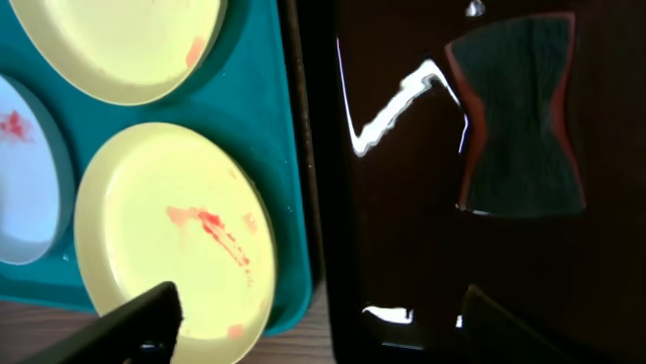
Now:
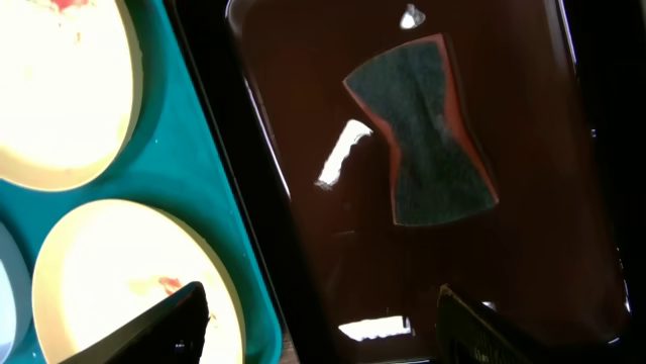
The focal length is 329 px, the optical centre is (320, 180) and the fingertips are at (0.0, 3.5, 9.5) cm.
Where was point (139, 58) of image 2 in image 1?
out of view
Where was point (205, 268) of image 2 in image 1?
[249, 210]
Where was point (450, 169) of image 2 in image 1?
[542, 162]
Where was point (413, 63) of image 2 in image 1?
[537, 39]
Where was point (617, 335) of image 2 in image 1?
out of view
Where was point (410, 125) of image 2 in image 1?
[513, 108]
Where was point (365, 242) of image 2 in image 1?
[420, 220]
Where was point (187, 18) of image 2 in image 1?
out of view
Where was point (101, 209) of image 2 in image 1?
[158, 132]
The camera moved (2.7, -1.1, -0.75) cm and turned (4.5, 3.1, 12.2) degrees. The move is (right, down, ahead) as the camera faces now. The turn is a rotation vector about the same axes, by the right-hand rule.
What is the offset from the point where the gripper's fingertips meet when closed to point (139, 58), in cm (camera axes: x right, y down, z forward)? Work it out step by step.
In image 1: out of view, so can't triangulate
Estimated depth ≈ 20.3 cm
Right of the camera ≈ -11.3 cm
Down from the camera ≈ -7.6 cm
Offset = (right, down, depth) - fingertips = (-11.3, -7.6, 20.3) - (0.0, 3.5, 9.5) = (-11.3, -11.1, 10.8) cm
Would closing now pinch that exact spot? no
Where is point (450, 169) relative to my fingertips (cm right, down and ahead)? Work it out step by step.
In image 1: (542, 162)
Lens distortion: small
Without the rotation = (542, 162) rotated by (-4.5, -3.1, -12.2) degrees = (510, 145)
Shift in x = 510 - 450 = 60 px
Pixels from centre = 510 - 320 = 190 px
Depth = (focal length * move right - pixels from centre * move ahead) / shift = (329 * 2.7 - 190 * (-0.75)) / 60 = (888.3 - (-142.5)) / 60 = 1030.8 / 60 = 17.2 cm
Right of the camera = (x - centre x) * depth / focal length = (450 - 320) * 17.2 / 329 = 6.8 cm
Down from the camera = (y - centre y) * depth / focal length = (169 - 180) * 17.2 / 329 = -0.6 cm
Offset = (right, down, depth) - fingertips = (6.8, -0.6, 17.2) - (0.0, 3.5, 9.5) = (6.8, -4.1, 7.7) cm
Would closing now pinch that exact spot? no
